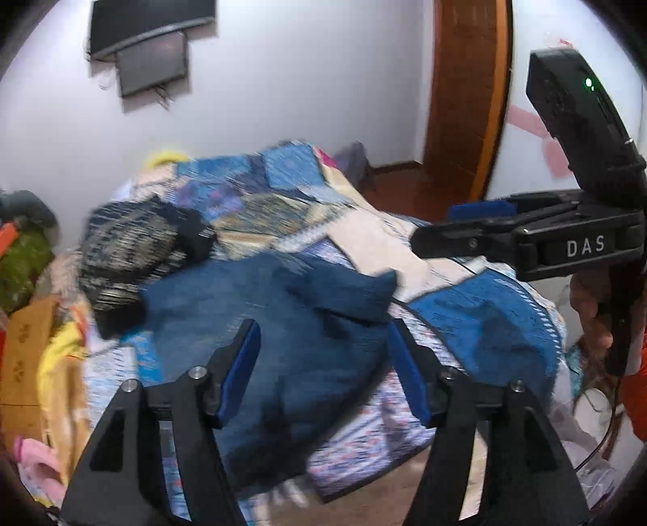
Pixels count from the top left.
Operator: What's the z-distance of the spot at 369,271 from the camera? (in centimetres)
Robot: around 33.7 centimetres
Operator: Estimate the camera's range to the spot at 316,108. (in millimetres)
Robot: around 1463 millimetres
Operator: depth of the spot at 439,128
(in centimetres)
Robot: around 182.5 centimetres
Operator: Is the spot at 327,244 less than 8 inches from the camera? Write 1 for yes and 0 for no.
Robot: 0
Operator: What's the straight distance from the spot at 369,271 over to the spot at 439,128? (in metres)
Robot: around 2.154 metres
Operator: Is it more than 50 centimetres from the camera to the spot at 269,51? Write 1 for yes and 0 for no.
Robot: 1
